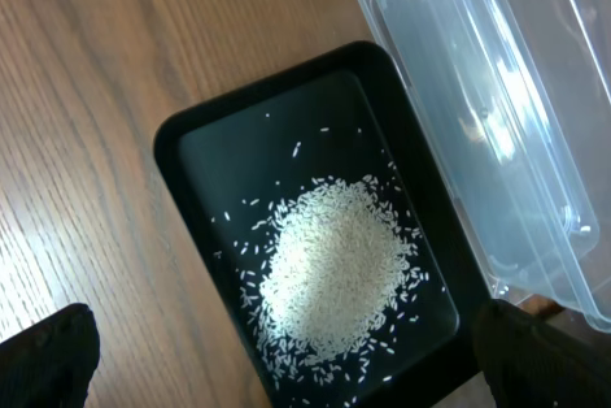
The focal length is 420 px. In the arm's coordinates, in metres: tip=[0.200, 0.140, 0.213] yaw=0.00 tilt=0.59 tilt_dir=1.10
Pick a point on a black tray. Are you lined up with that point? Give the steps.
Black tray: pixel (226, 142)
Spot straight below the gripper: (193, 239)
Gap right in the image ≈ 0.022 m
Gap up in the image ≈ 0.071 m
Image right, in the arm's axes = (cos(yaw), sin(yaw)) = (cos(0.00), sin(0.00)) = (1.000, 0.000)
Image up, in the arm's axes = (-sin(yaw), cos(yaw)) = (0.000, 1.000)
Move = gap right × image right + gap up × image up = 0.022 × (1.000, 0.000) + 0.071 × (0.000, 1.000) = (0.022, 0.071) m
Goal = tip + move = (0.200, 0.140) + (0.022, 0.071) = (0.222, 0.211) m
Length of the move = √(0.022² + 0.071²) = 0.074 m
Lined up (within 0.02 m)? 0.074 ≥ 0.02, so no
